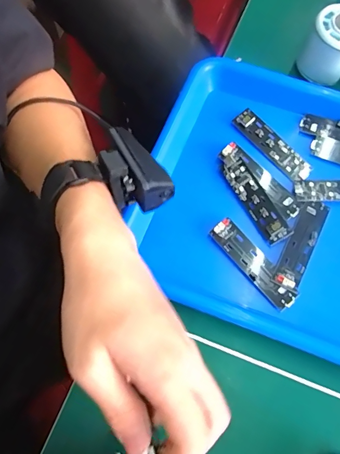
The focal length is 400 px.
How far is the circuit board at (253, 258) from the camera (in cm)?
34.7
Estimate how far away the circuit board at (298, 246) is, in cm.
35.3
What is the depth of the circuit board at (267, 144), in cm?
39.5
